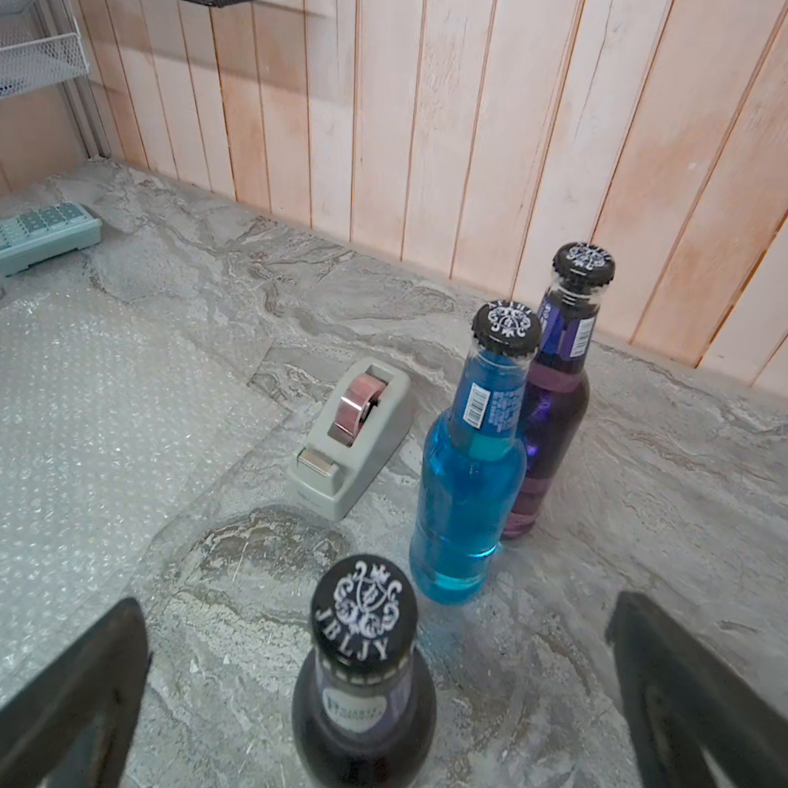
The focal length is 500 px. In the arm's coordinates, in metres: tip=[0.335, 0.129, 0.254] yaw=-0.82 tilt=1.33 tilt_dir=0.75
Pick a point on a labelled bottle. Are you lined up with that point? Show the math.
Labelled bottle: at (363, 719)
Spot straight below the gripper: (386, 703)
Offset right in the image ≈ -0.006 m
Offset up in the image ≈ 0.003 m
Image right, in the arm's axes = (cos(yaw), sin(yaw)) = (cos(-0.82), sin(-0.82)) = (0.682, -0.731)
Image up, in the arm's axes = (-sin(yaw), cos(yaw)) = (0.731, 0.682)
Move = offset right * image right + offset up * image up = -0.006 * (0.682, -0.731) + 0.003 * (0.731, 0.682) = (-0.002, 0.006) m
Goal = tip + move = (0.335, 0.129) + (-0.002, 0.006) = (0.333, 0.135) m
Length of the move = sqrt((-0.002)^2 + 0.006^2) = 0.006 m
Lined up (within 0.02 m)? 0.006 < 0.02, so yes
